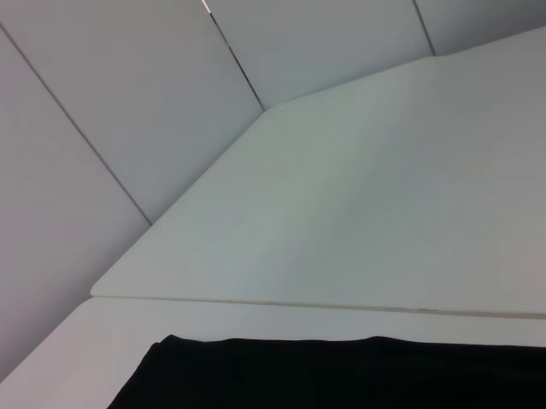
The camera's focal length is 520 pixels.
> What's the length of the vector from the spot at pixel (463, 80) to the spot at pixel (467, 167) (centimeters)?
Somewhere around 25 cm.
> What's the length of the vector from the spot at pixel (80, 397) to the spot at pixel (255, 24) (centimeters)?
Somewhere around 74 cm.
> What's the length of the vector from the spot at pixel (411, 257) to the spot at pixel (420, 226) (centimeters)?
Somewhere around 5 cm.
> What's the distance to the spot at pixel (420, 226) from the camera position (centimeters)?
The camera is 52 cm from the spot at pixel (420, 226).
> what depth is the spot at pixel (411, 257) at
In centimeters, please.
About 49 cm.
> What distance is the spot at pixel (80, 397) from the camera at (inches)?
23 in.
